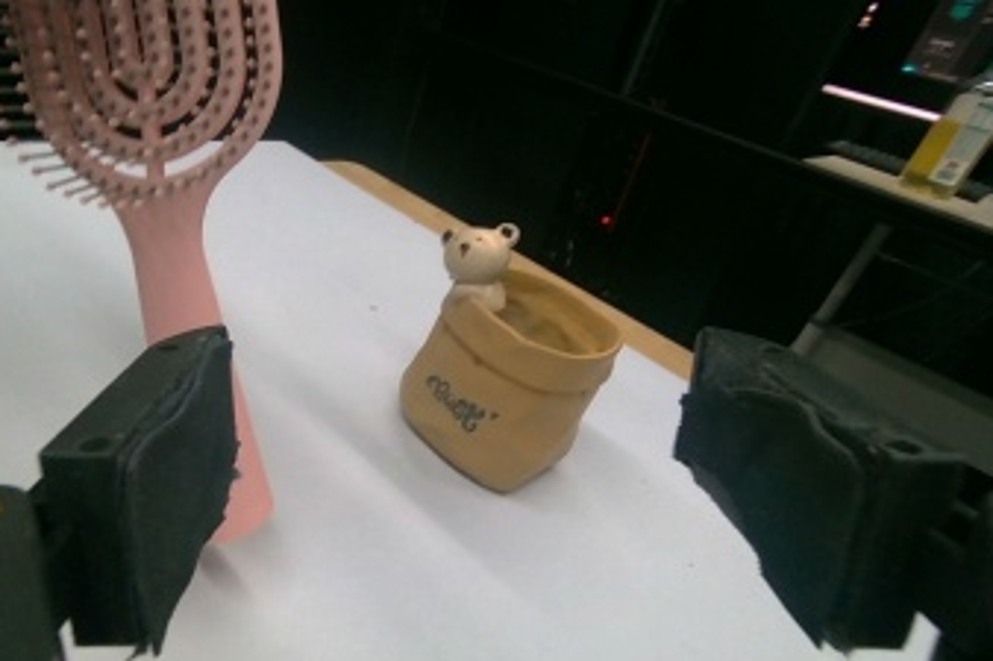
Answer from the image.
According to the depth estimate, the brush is 18.2 centimeters from the camera.
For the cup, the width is 7.4 centimeters.
